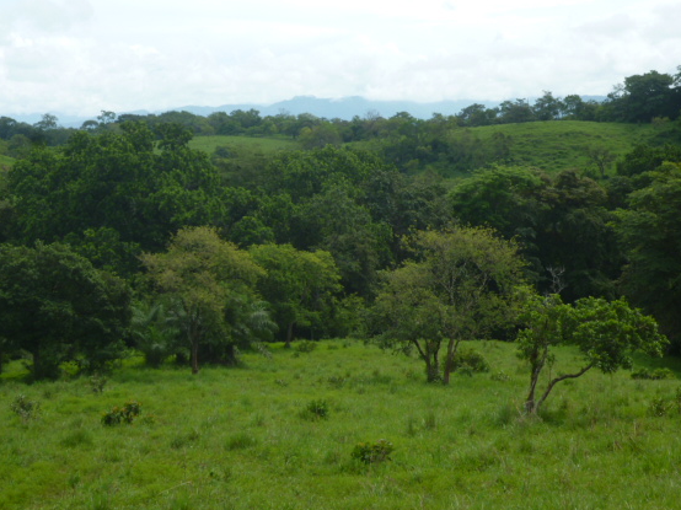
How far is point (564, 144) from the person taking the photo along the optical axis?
76.2m

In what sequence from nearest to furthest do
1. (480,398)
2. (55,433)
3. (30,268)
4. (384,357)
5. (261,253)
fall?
(55,433) → (480,398) → (30,268) → (384,357) → (261,253)

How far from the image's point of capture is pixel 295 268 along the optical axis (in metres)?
35.2

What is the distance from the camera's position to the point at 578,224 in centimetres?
4139

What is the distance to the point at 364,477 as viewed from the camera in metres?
9.98

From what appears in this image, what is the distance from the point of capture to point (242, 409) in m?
16.6

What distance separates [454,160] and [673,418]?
6639cm

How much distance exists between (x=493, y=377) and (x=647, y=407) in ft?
29.3

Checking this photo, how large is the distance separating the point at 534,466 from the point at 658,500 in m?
3.17

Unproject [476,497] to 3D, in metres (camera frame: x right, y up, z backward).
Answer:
(2.01, -3.59, -8.35)

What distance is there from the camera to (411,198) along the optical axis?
4823 cm

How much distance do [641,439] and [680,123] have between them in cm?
7636

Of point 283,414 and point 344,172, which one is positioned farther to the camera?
point 344,172

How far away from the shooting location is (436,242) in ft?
72.2

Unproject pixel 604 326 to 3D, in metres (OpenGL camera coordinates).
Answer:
(5.90, -1.59, -12.55)

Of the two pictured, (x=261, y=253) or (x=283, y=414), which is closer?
(x=283, y=414)

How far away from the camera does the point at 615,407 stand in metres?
13.8

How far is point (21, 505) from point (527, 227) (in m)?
38.5

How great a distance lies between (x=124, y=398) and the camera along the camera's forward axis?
60.5 feet

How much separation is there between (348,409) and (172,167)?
30733 millimetres

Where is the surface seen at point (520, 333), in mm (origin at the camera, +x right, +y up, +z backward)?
(4491, -1961, -14057)

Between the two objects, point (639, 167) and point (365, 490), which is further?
point (639, 167)

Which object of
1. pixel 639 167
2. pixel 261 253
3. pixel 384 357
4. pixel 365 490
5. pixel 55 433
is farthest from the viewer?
pixel 639 167
